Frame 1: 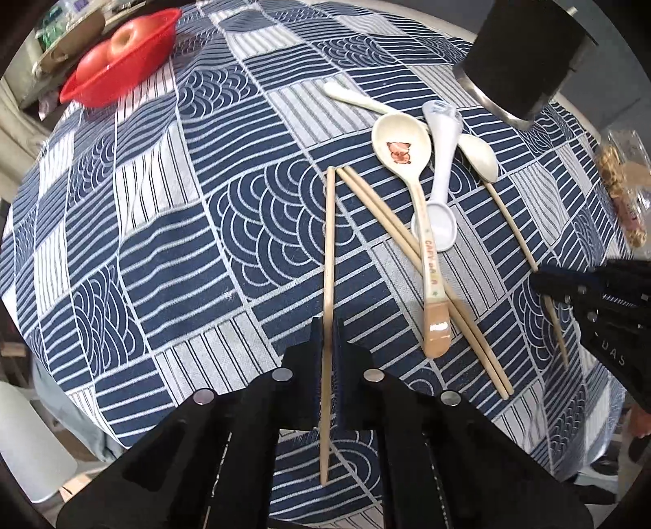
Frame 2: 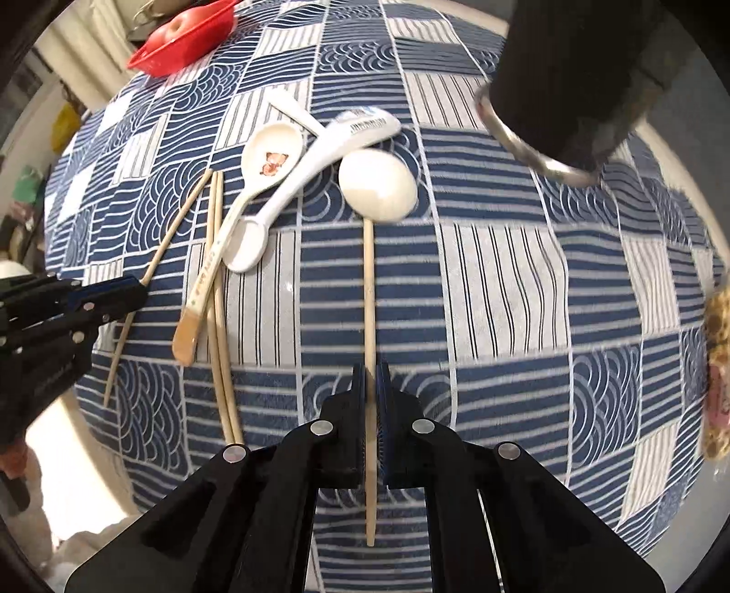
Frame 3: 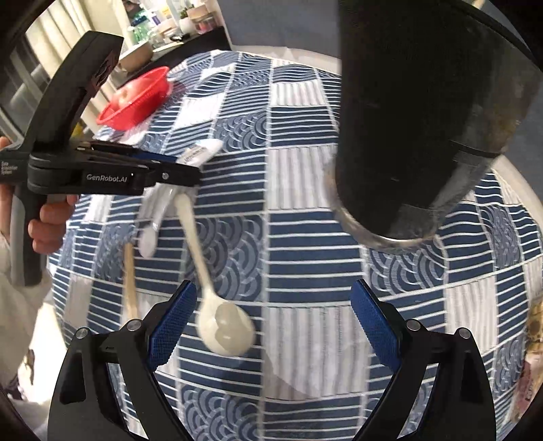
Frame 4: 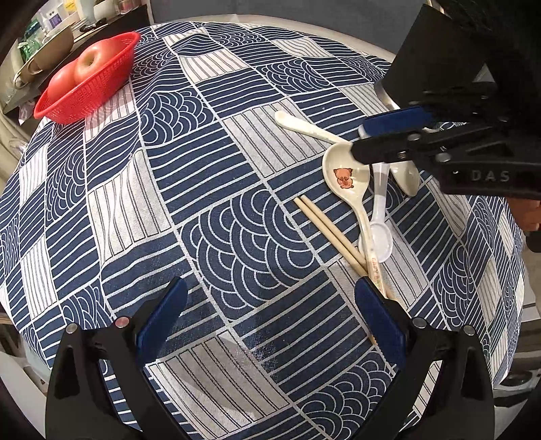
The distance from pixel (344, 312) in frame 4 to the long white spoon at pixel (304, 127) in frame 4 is 15.4 centimeters.
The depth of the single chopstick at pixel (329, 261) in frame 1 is 13.6 centimeters.
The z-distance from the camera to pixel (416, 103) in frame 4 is 10.9 centimeters.
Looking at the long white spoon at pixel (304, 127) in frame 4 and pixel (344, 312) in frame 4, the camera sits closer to pixel (344, 312) in frame 4.
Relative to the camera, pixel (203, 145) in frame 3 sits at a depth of 17.7 centimeters.
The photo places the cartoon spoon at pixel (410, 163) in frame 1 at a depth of 15.1 centimeters.
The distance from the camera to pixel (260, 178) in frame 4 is 15.3 centimeters.
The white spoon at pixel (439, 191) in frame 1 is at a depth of 14.2 centimeters.
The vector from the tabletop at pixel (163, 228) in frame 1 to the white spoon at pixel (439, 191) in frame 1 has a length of 17.7 centimeters.
